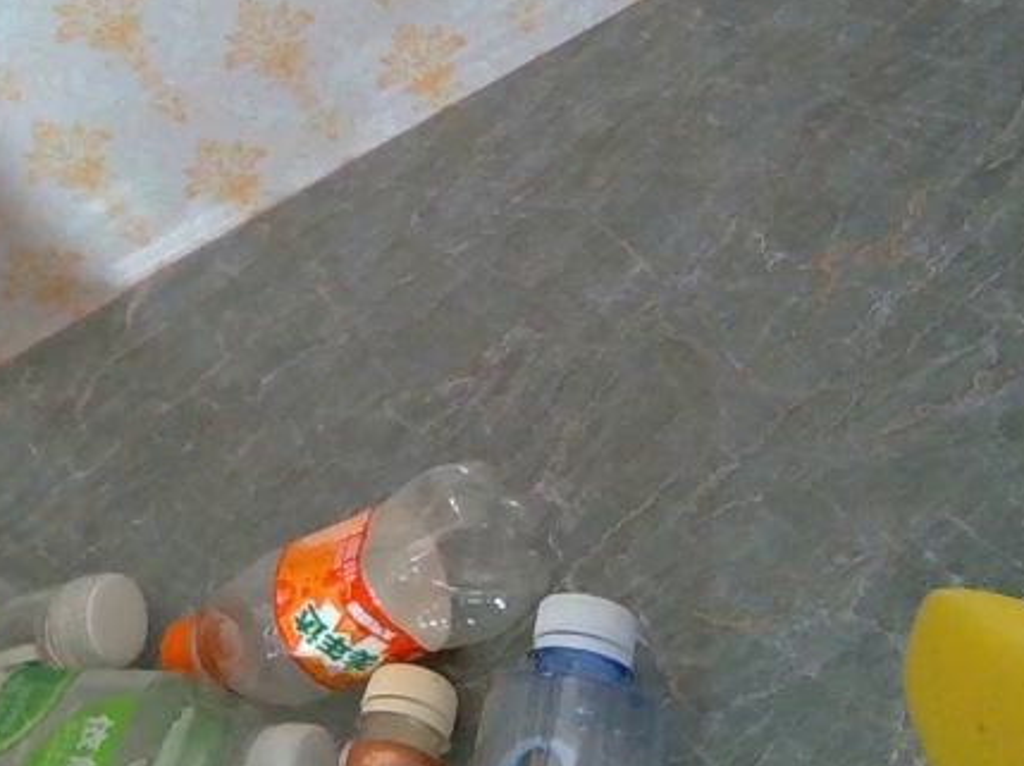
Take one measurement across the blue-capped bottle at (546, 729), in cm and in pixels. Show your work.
Real span ≈ 5.6 cm
Edge pixels: (478, 724), (664, 738)
Span in pixels = √((664 − 478)² + (738 − 724)²) = 187 px
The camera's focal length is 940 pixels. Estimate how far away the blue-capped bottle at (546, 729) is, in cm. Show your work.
Depth = focal length × real span / span in pixels = 940 × 5.6 / 187 = 28.1 cm
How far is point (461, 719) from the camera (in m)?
0.330
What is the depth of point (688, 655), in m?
0.311
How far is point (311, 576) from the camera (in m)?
0.329
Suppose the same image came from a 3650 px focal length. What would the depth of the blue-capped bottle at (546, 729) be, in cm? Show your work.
Depth = focal length × real span / span in pixels = 3650 × 5.6 / 187 = 109.3 cm
